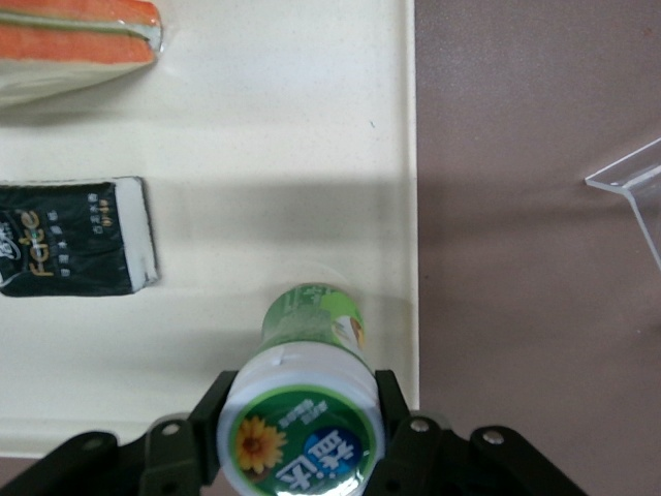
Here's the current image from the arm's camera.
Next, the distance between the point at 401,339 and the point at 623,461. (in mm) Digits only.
137

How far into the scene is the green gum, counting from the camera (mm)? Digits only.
118

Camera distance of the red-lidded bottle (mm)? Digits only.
No red-lidded bottle visible

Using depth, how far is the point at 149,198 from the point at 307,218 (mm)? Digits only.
81

